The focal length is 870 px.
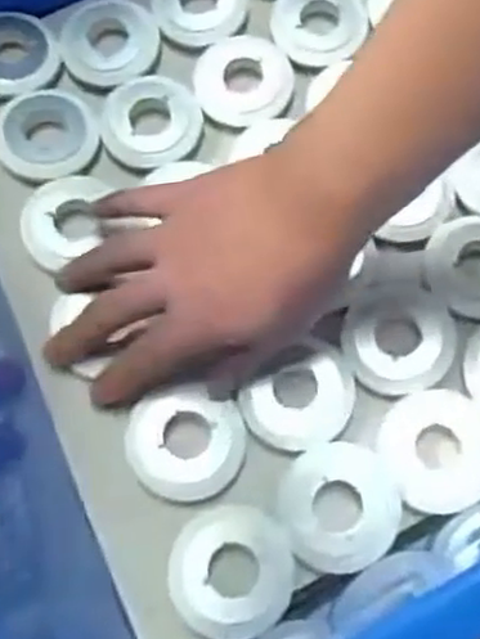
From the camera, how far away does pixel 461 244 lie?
0.463 metres

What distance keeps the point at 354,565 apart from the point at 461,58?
25.2 cm

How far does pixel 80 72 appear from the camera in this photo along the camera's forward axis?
0.498 meters

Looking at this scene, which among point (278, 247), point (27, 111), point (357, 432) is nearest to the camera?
point (278, 247)

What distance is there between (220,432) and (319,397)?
5.2 cm

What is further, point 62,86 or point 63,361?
point 62,86

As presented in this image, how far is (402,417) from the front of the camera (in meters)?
0.437

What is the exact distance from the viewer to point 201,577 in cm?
41.4

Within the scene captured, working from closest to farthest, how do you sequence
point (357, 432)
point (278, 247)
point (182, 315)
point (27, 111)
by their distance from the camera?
point (278, 247), point (182, 315), point (357, 432), point (27, 111)

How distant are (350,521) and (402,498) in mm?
27

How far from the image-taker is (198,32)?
0.503m

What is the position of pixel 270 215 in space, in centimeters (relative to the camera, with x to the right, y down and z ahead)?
(1.3, -4.2, 34.8)

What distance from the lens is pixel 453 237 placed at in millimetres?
466

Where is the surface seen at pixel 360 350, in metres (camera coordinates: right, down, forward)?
(0.063, 0.015, 0.452)

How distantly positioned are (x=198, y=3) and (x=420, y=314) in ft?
0.744

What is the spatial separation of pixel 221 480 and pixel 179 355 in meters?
0.068

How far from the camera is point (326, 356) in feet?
1.482

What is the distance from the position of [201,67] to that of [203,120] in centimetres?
3.3

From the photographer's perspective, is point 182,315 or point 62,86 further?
point 62,86

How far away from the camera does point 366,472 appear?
0.430m

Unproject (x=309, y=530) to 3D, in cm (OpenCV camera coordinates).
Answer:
(3.4, 9.8, 42.9)

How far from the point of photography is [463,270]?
0.460 metres

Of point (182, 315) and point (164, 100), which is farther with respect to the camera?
point (164, 100)
